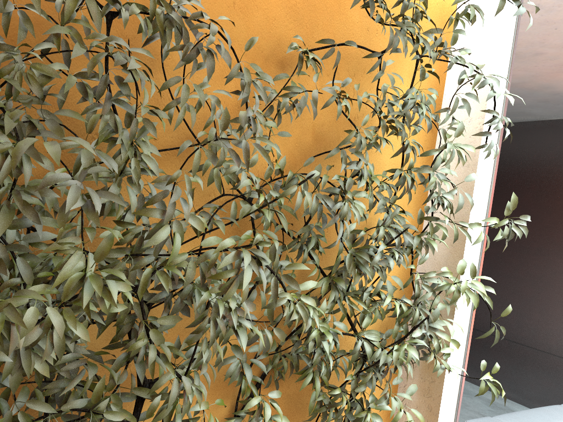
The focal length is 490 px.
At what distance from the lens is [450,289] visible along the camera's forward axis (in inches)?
74.2

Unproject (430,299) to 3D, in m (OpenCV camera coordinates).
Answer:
(0.70, 0.41, 2.29)

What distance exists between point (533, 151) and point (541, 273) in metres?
1.32

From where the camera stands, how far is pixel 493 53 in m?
2.18

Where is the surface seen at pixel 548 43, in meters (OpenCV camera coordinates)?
(1.81, -1.13, 3.30)

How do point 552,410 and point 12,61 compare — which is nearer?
point 12,61

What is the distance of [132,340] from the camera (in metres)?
1.37

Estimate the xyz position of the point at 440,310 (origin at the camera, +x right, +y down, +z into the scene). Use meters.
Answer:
(0.67, 0.42, 2.07)

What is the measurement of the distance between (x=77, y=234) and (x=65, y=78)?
50 centimetres

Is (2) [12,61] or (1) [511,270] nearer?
(2) [12,61]

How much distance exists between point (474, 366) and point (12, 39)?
5.58 metres

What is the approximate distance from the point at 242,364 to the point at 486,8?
1902 millimetres

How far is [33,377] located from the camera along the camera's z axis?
4.85ft

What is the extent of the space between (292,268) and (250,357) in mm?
701

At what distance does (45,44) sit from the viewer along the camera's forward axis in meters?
1.25

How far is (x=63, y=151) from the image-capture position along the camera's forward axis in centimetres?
147

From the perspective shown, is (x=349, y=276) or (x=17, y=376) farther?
(x=349, y=276)

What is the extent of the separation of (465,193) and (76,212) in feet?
4.86

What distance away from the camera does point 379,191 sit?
1.93 metres

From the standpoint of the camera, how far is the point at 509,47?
2.23 meters

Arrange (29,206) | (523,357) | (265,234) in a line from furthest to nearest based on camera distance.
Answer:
1. (523,357)
2. (265,234)
3. (29,206)

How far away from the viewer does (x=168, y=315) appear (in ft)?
4.08

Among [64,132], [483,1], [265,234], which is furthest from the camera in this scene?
[483,1]
